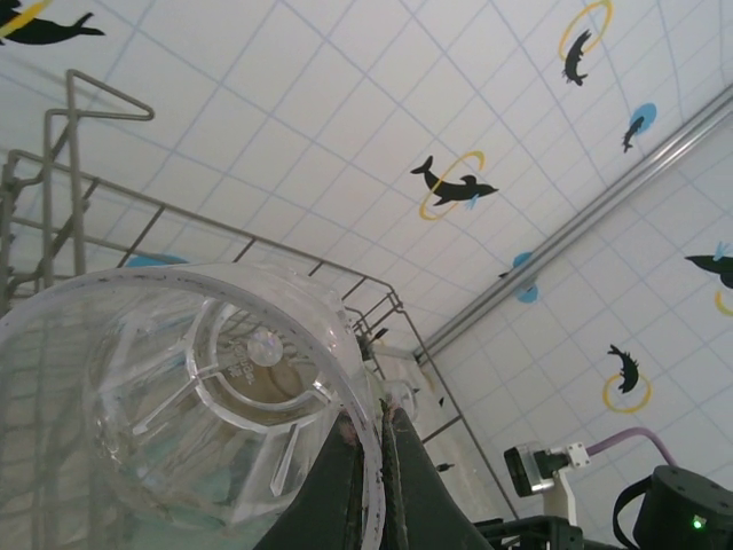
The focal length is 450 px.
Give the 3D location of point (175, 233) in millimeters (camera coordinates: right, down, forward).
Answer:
(-224, -52, 530)

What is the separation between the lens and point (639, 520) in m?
0.348

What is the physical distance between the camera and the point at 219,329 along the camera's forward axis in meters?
0.168

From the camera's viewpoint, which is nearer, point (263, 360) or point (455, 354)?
point (263, 360)

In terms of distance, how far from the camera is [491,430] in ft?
2.983

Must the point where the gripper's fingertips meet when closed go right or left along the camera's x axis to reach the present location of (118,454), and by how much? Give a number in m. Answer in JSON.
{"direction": "left", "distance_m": 0.076}

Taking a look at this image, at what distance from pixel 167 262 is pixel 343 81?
0.994ft

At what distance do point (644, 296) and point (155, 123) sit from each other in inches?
31.81

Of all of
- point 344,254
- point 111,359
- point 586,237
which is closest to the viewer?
point 111,359

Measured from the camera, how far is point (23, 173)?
1.343 ft

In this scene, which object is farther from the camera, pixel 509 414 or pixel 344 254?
pixel 509 414

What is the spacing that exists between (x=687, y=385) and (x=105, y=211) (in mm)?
875

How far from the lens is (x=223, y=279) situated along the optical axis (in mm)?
89

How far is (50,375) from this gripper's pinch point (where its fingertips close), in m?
0.084

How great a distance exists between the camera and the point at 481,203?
728mm

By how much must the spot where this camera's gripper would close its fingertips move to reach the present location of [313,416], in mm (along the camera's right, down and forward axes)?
(-20, 18, 70)

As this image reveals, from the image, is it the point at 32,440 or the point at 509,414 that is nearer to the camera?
the point at 32,440

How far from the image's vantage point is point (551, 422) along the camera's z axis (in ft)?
2.760

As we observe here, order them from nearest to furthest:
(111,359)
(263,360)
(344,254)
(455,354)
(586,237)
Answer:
(111,359), (263,360), (344,254), (586,237), (455,354)

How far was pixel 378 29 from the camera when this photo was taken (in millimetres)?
447

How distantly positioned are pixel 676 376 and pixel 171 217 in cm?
80.6

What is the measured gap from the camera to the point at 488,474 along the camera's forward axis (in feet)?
2.812

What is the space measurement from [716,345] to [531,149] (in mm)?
435

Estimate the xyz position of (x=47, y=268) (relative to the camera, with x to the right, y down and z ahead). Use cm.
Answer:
(-16.9, -0.5, 23.7)

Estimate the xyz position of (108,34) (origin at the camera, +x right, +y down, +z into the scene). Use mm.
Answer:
(-208, -196, 359)

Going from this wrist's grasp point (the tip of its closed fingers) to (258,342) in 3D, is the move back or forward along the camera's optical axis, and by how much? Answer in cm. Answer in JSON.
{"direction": "forward", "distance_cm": 7.8}

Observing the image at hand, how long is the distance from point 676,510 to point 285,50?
500 millimetres
